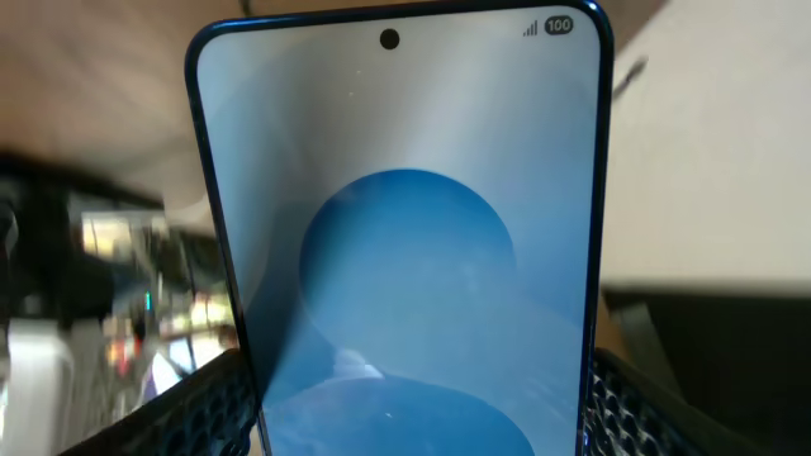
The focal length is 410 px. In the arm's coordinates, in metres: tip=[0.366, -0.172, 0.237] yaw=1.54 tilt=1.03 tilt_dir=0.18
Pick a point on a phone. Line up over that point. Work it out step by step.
Phone: at (401, 122)
Spot straight below the gripper: (404, 374)
Gap right in the image ≈ 0.015 m
Gap up in the image ≈ 0.027 m
Image right, in the arm's axes = (cos(yaw), sin(yaw)) = (cos(1.54), sin(1.54)) = (0.031, 1.000)
Image up, in the arm's axes = (-sin(yaw), cos(yaw)) = (-1.000, 0.031)
Move = gap right × image right + gap up × image up = 0.015 × (0.031, 1.000) + 0.027 × (-1.000, 0.031) = (-0.027, 0.016) m
New position = tip + move = (0.366, -0.172) + (-0.027, 0.016) = (0.339, -0.156) m
Distance to move = √((-0.027)² + 0.016²) = 0.031 m
Lined up before the move (within 0.02 m)? 0.031 ≥ 0.02, so no
